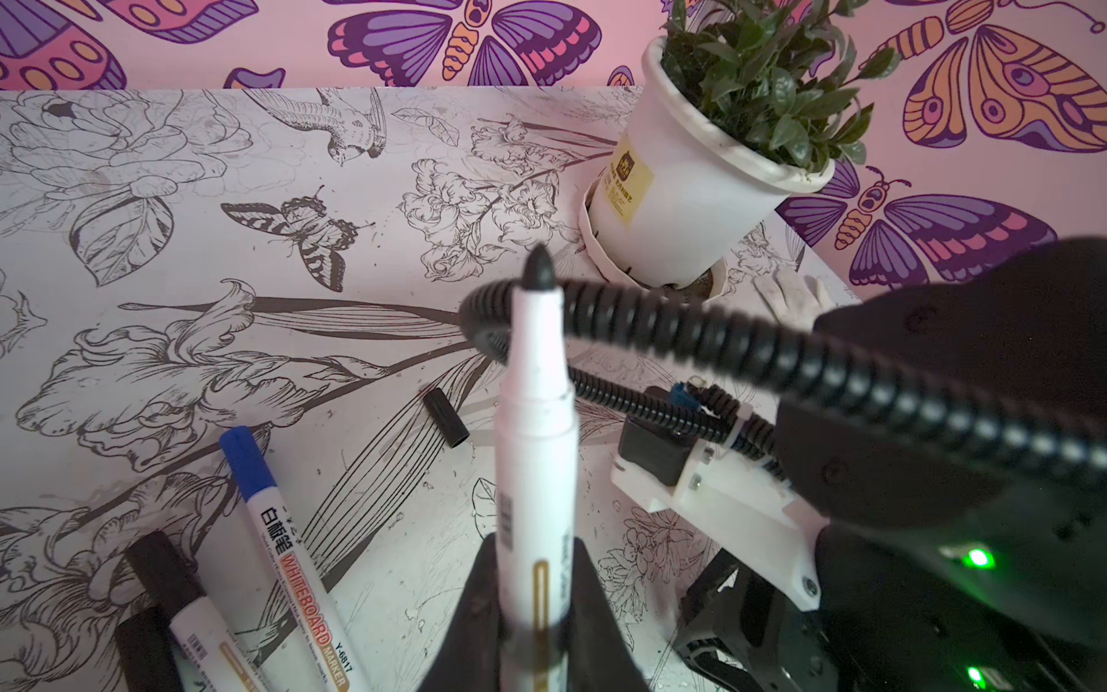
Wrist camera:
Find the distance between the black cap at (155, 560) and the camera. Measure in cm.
16.3 cm

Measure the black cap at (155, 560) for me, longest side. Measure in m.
0.034 m

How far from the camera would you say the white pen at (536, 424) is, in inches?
2.2 in

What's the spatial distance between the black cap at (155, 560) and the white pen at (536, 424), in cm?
20.6 cm

